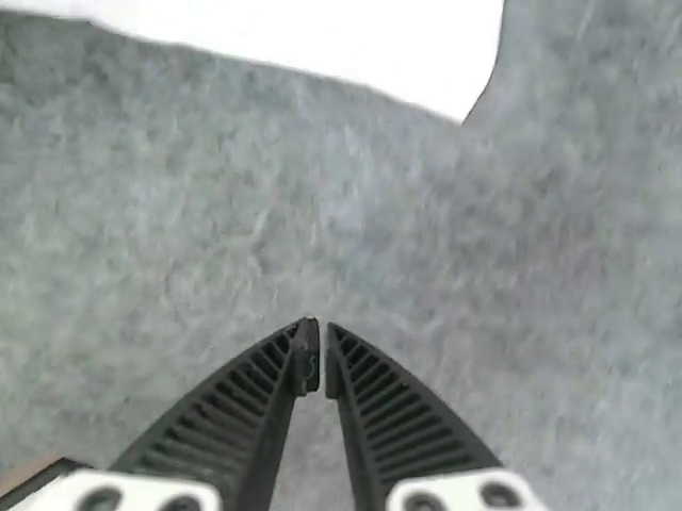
The estimated depth of the surface at (183,119) from the camera is 174 mm.
As the crow flies, the surface at (107,105) to the surface at (539,442) is 231 mm.
The z-distance from the camera to the surface at (644,344) is 219 mm.
